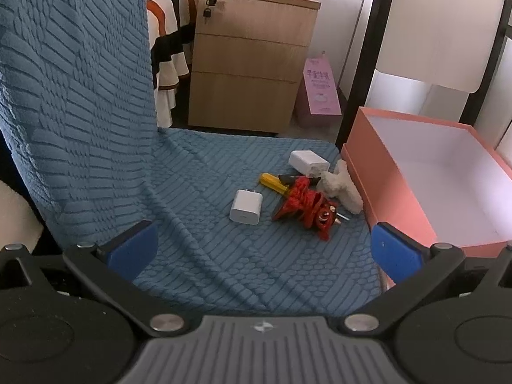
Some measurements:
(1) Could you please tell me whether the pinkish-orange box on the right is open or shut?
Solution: It is open.
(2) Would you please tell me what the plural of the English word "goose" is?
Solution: The plural of "goose" is "geese".
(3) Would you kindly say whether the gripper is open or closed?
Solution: The gripper is open, with its two fingers spread wide apart.
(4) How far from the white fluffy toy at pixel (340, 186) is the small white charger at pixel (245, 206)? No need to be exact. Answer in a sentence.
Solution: They're about 0.16 m apart.
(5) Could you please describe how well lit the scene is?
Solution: The scene is lit well enough for the objects on the blue fabric to be seen clearly.
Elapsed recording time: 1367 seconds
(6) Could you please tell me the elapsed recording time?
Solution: The elapsed recording time is 1367 seconds.
